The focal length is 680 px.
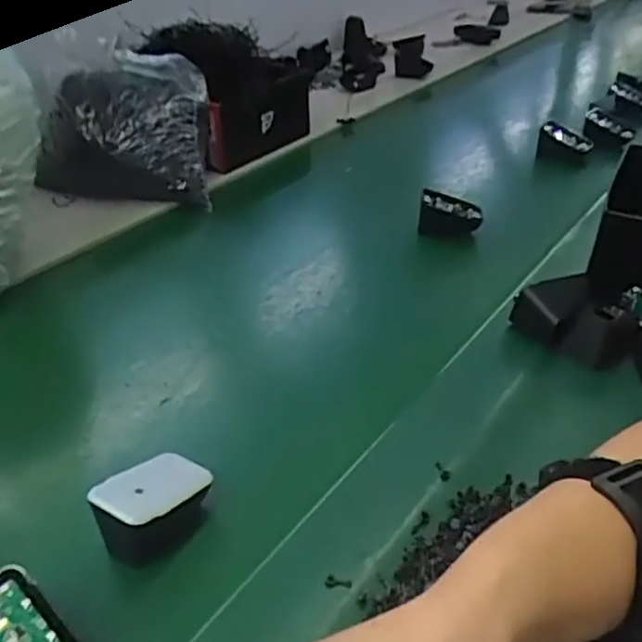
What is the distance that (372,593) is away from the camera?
37.3 cm

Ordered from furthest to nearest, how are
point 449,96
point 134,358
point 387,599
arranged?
point 449,96
point 134,358
point 387,599

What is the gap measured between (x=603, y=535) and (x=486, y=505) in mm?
161

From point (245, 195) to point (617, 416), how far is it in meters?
0.49

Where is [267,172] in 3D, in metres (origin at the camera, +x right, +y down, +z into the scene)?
(-0.064, -0.180, 0.823)

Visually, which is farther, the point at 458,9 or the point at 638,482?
the point at 458,9

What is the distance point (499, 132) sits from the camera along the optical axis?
112.1 cm

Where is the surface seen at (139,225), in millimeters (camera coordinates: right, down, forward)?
(-200, -105, 752)

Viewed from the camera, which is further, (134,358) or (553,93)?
(553,93)

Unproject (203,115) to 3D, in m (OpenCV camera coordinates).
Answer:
(-0.131, -0.230, 0.763)

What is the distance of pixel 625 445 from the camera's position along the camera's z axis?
33.5 cm

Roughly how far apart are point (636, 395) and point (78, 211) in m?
0.59

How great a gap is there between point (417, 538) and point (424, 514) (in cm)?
1.7

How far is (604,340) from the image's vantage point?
1.794 feet

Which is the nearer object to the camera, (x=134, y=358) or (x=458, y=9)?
(x=134, y=358)

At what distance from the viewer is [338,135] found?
0.95 meters

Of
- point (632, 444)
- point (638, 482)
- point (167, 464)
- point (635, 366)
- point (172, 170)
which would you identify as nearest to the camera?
point (638, 482)

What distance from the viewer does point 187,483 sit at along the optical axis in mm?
411

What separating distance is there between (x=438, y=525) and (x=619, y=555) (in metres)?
0.16

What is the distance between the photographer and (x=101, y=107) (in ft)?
2.34

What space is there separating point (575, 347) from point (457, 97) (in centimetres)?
64.2

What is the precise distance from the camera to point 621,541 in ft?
0.87

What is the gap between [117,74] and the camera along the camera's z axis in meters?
0.71
